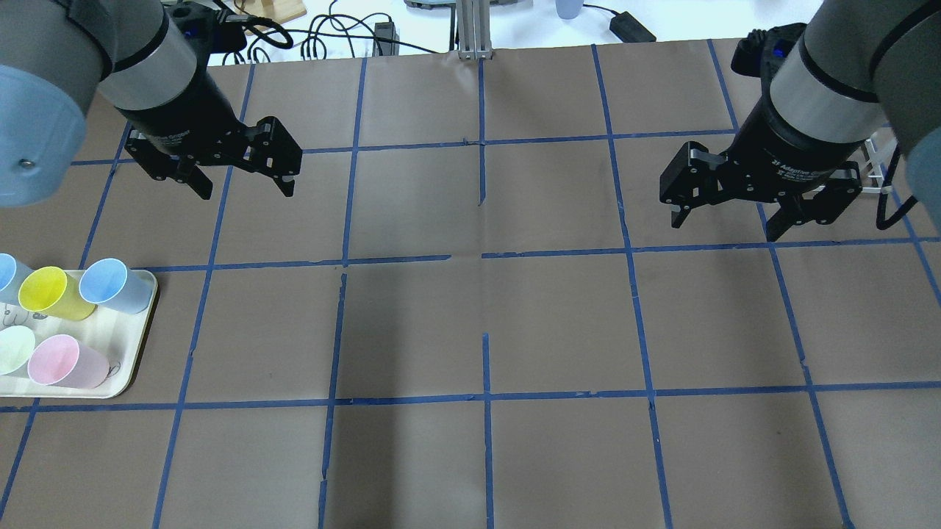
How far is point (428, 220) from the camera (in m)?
0.917
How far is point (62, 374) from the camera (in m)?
0.763
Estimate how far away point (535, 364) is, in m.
0.802
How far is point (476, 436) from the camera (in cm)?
76.4
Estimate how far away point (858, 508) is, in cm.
69.8
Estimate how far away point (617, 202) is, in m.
0.909
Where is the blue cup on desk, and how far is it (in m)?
(566, 9), 1.188 m
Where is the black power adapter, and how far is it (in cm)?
(386, 41), 118.6 cm
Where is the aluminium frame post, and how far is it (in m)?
(473, 16), 0.970 m
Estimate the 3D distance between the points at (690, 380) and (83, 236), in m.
1.085
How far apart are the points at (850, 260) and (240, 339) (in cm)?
100.8
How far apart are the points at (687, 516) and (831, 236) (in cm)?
52.3
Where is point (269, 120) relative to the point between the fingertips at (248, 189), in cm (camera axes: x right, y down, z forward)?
5.8, -4.9, -9.1
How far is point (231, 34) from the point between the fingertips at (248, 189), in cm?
16.8
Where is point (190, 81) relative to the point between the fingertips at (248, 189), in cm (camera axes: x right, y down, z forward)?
2.4, -6.1, -15.9
